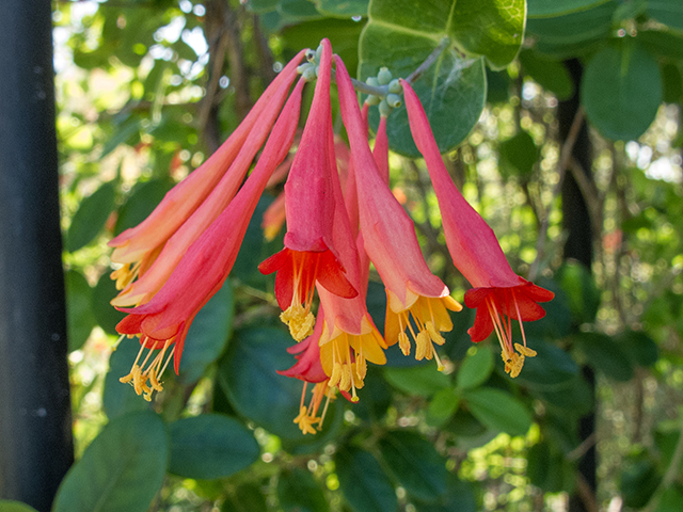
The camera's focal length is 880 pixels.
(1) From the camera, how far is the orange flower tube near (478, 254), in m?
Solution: It's about 0.140m away.
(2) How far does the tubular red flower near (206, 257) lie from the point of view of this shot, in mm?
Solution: 138mm from the camera.
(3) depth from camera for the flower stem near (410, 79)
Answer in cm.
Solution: I'd estimate 15.8cm.
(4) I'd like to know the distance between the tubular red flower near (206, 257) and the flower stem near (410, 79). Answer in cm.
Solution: That's roughly 5.0cm.
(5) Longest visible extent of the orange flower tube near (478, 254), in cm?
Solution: 5.0cm.
